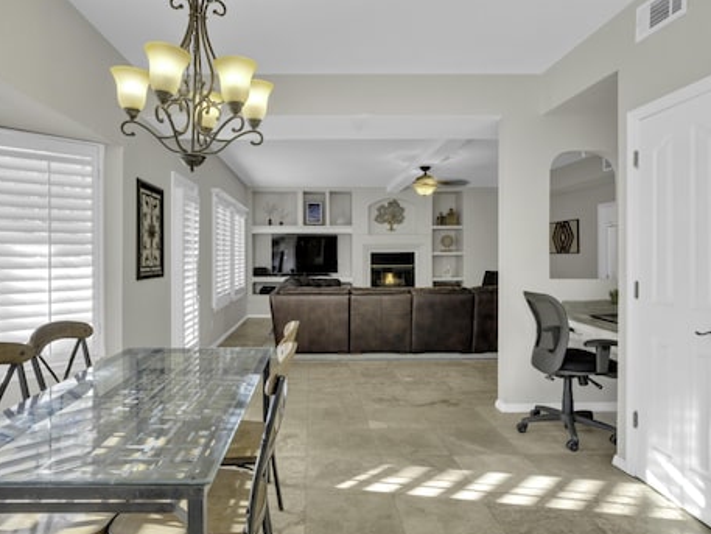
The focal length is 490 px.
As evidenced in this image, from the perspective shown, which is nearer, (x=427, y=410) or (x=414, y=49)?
(x=414, y=49)

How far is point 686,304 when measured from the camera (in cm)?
258

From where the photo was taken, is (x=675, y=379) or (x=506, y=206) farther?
(x=506, y=206)

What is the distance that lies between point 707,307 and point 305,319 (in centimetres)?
421

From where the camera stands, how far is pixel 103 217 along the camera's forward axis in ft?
10.8

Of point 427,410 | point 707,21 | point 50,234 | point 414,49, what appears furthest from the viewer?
point 427,410

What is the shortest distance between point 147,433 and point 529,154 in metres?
3.62

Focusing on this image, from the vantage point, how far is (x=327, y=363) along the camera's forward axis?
580 centimetres

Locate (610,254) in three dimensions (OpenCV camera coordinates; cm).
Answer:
(365, -18, 740)

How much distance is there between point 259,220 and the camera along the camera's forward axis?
9.87 meters

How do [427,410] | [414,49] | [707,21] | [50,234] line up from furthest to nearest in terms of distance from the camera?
[427,410]
[414,49]
[50,234]
[707,21]

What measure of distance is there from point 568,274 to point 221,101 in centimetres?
741

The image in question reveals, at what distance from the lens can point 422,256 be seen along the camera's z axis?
10091 millimetres

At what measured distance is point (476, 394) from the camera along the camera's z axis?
4.62 meters

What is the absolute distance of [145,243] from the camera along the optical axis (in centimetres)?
381

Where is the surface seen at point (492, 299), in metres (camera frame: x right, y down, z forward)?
(1.66, 0.40, 6.15)

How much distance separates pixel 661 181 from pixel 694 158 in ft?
0.79

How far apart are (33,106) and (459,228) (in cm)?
863

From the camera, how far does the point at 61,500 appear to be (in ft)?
3.81

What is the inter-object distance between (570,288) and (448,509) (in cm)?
233

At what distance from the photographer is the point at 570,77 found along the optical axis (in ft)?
12.0

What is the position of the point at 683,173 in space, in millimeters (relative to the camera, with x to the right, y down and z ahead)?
(1628, -466, 2592)

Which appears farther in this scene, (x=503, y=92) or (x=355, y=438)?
(x=503, y=92)
